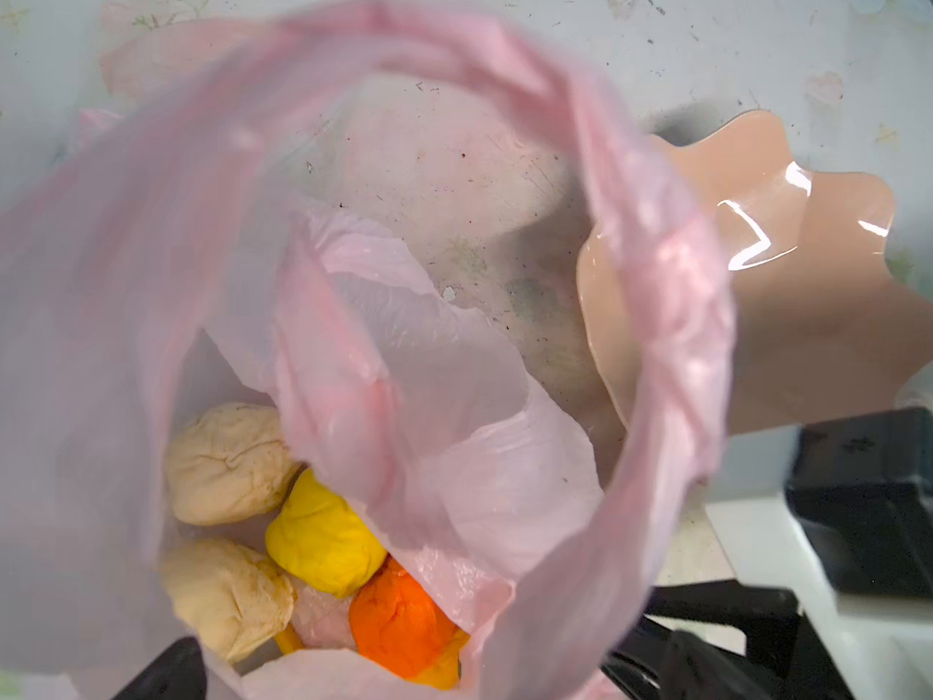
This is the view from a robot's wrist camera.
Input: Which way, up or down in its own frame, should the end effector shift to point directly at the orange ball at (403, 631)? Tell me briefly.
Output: Shift down.
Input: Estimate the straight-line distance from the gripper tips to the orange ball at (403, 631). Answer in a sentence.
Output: Measured at the fingertips, my distance to the orange ball at (403, 631) is 19.0 centimeters.
